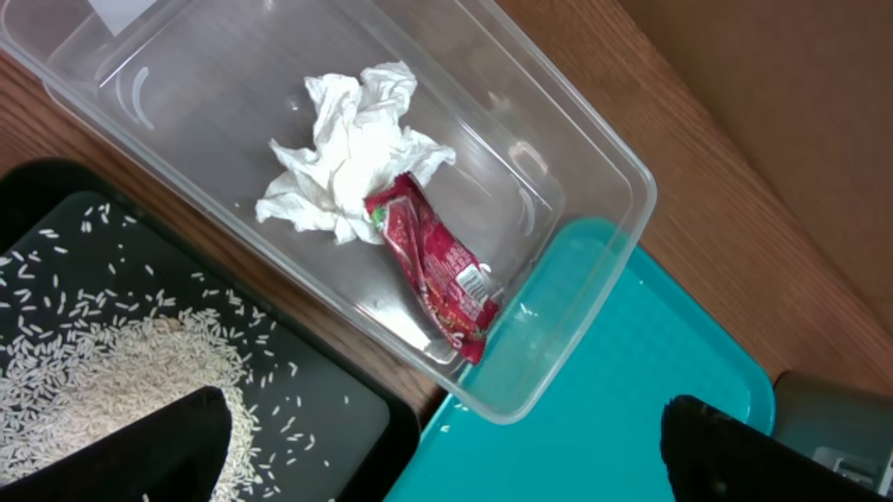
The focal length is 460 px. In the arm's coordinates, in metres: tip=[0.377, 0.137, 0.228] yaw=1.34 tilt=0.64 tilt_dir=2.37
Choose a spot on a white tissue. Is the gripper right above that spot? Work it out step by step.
White tissue: pixel (367, 152)
Spot straight below the gripper: (323, 326)
Error right in the image ≈ 0.017 m
Error up in the image ≈ 0.109 m
Image right, in the arm's axes = (cos(yaw), sin(yaw)) = (cos(1.34), sin(1.34)) = (0.229, 0.973)
Image up, in the arm's axes = (-sin(yaw), cos(yaw)) = (-0.973, 0.229)
Move = error right · image right + error up · image up = 0.017 · (0.229, 0.973) + 0.109 · (-0.973, 0.229) = (-0.102, 0.042) m
New position = tip + move = (0.377, 0.137) + (-0.102, 0.042) = (0.275, 0.179) m
Distance to move = √((-0.102)² + 0.042²) = 0.110 m
Lined up (within 0.02 m)? 0.110 ≥ 0.02, so no
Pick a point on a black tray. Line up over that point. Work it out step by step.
Black tray: pixel (364, 430)
Spot straight below the gripper: (323, 326)
Error right in the image ≈ 0.030 m
Error up in the image ≈ -0.073 m
Image right, in the arm's axes = (cos(yaw), sin(yaw)) = (cos(1.34), sin(1.34)) = (0.229, 0.973)
Image up, in the arm's axes = (-sin(yaw), cos(yaw)) = (-0.973, 0.229)
Move = error right · image right + error up · image up = 0.030 · (0.229, 0.973) + (-0.073) · (-0.973, 0.229) = (0.078, 0.012) m
New position = tip + move = (0.377, 0.137) + (0.078, 0.012) = (0.455, 0.149) m
Distance to move = √(0.078² + 0.012²) = 0.079 m
Lined up before moving (within 0.02 m)? 0.079 ≥ 0.02, so no
